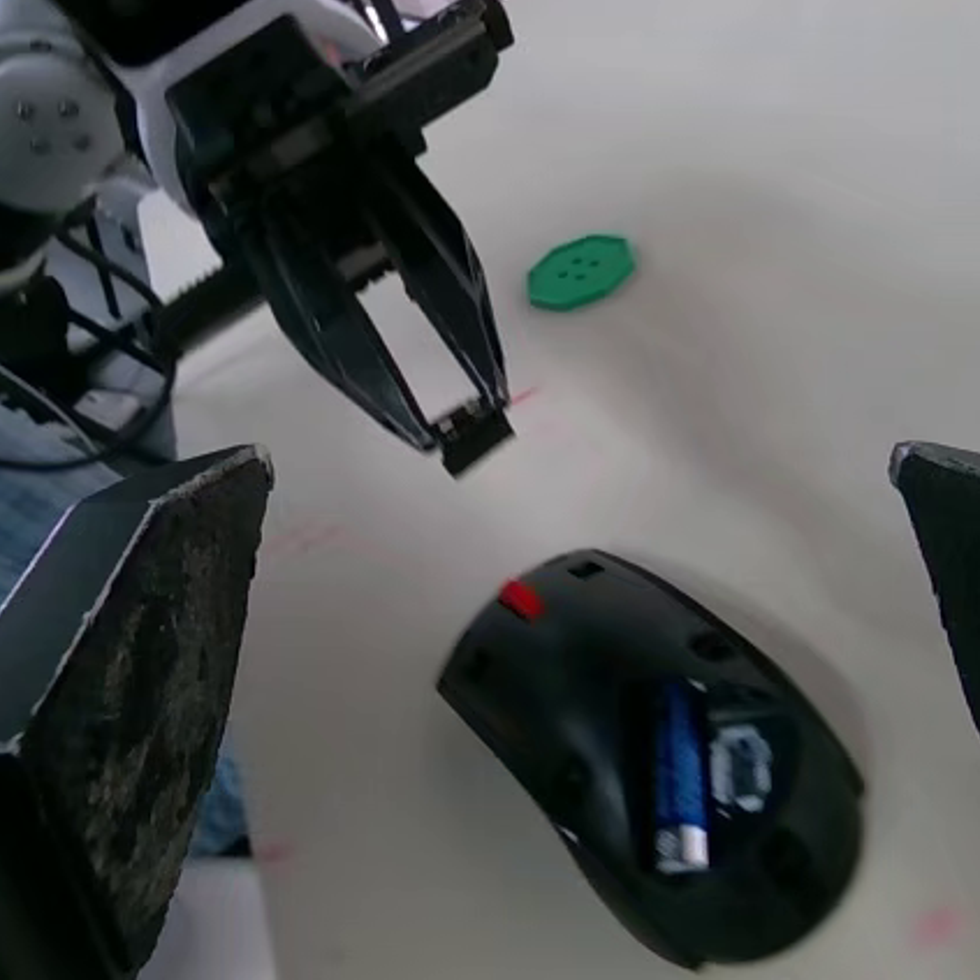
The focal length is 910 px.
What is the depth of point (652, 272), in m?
0.355
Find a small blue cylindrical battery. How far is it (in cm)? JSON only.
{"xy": [679, 774], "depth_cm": 17.7}
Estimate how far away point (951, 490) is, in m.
0.091
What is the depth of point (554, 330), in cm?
35.1
